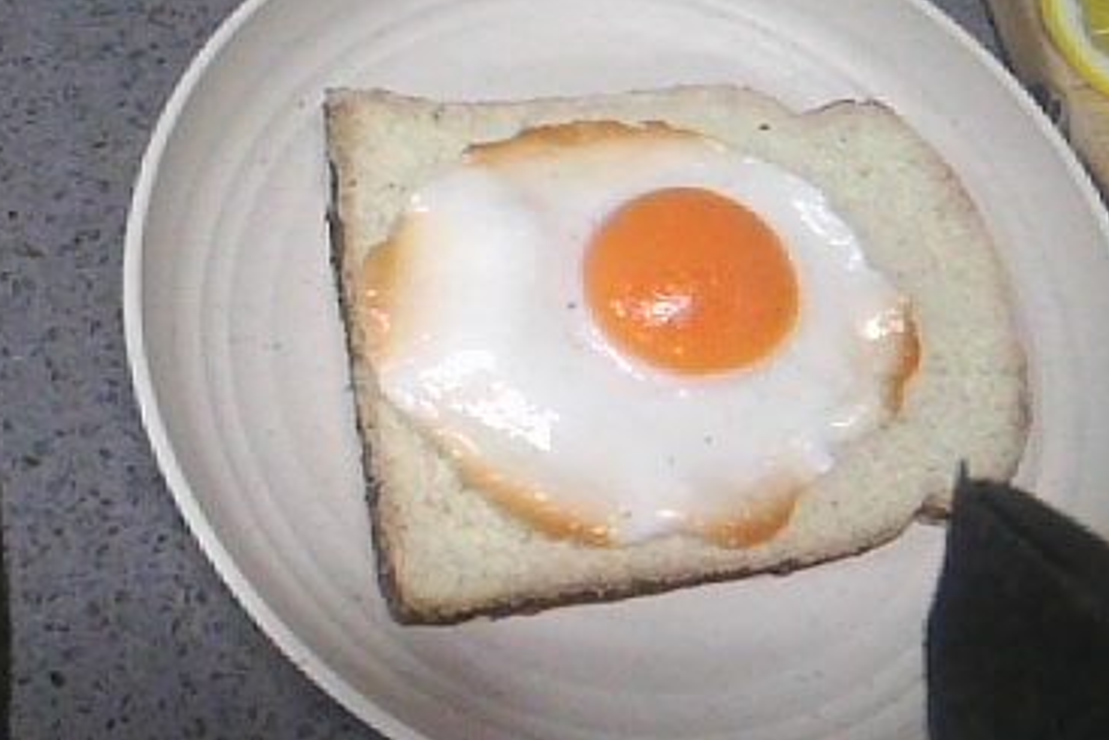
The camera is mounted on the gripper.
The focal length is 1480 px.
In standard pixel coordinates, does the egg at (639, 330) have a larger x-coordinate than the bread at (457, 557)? Yes
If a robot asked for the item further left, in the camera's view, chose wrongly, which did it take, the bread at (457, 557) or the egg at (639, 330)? The egg
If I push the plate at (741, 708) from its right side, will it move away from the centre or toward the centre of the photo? Toward the centre
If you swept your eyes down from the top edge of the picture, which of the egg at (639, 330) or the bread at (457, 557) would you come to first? The egg
